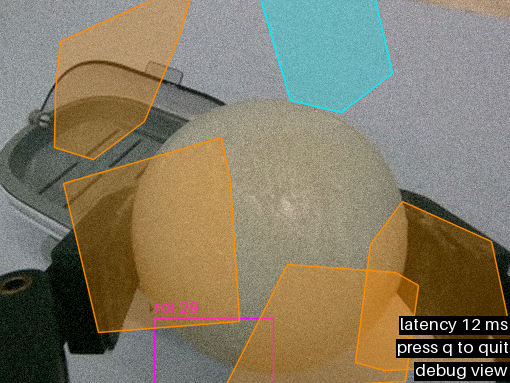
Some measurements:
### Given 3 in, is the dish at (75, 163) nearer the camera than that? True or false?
false

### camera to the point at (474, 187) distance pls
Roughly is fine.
about 8 in

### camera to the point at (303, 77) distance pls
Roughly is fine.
about 10 in

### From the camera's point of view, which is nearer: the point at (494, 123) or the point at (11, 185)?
the point at (11, 185)

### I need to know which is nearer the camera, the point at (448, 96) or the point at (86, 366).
the point at (86, 366)

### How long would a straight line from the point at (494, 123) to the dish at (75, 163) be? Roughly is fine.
about 10 in

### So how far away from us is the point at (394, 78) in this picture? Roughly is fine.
about 9 in

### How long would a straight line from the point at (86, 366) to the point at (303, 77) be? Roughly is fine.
about 8 in

